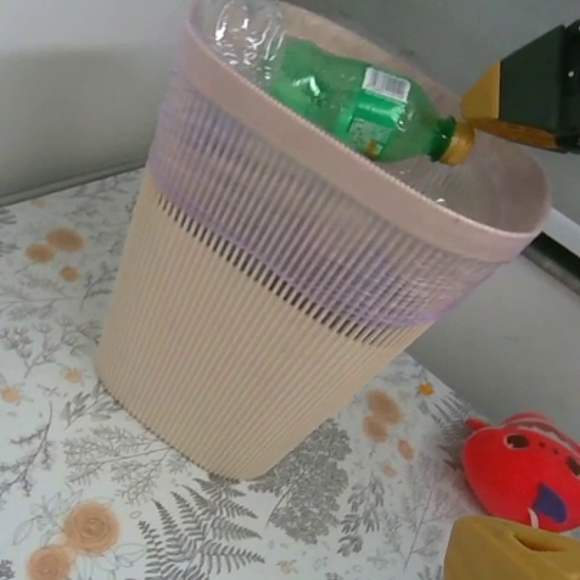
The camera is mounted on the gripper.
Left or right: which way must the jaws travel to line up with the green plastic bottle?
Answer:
Right.
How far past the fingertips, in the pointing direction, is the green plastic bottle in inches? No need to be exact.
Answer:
13 inches.
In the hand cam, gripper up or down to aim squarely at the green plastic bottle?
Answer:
Up.
